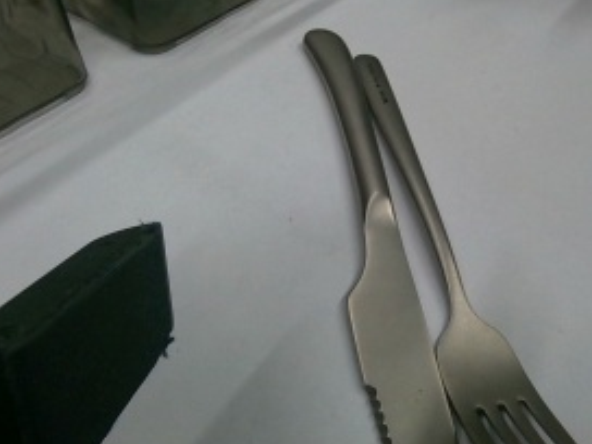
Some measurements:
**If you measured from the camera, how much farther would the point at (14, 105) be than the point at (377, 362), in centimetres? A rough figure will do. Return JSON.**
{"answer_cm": 5}

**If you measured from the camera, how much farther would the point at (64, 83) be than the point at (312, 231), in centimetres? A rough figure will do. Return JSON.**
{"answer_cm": 3}

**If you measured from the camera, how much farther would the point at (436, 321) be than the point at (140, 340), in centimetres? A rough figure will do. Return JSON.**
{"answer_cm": 6}

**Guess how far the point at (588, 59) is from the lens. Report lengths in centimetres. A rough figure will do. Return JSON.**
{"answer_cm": 22}

